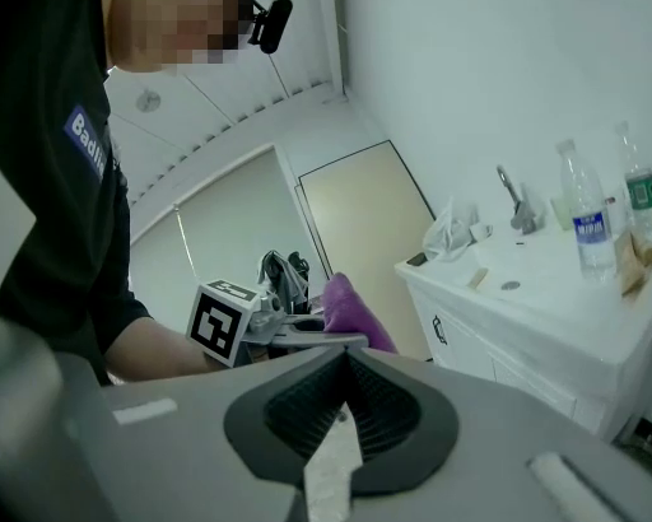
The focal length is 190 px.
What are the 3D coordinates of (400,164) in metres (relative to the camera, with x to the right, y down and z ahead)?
(0.633, -0.844, 1.477)

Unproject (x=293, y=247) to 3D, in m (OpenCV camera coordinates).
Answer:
(-0.396, -0.161, 2.341)

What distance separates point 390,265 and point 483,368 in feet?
3.49

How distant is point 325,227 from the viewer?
1602 mm

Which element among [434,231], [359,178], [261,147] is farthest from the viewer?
[261,147]

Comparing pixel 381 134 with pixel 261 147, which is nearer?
pixel 381 134

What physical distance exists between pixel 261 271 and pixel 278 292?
17.8 cm

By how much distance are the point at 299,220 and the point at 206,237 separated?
1419mm

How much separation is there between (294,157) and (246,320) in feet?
7.79

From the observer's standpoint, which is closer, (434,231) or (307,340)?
(307,340)

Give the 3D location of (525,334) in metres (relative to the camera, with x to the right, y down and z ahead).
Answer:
(0.247, 0.099, 0.159)

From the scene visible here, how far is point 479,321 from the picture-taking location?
27.4 centimetres

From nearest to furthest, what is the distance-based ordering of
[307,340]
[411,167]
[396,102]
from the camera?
[307,340]
[396,102]
[411,167]

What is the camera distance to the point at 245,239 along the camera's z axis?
2.45 m

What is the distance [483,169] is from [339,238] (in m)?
1.11

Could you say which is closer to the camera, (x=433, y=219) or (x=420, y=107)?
(x=420, y=107)

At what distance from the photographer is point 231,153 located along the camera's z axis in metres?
2.24

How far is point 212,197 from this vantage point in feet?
8.27

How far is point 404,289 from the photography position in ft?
4.51

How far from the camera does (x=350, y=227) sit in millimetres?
1539

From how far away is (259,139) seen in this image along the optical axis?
2167 millimetres

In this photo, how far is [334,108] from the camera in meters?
1.98

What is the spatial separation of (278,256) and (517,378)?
4.431 ft
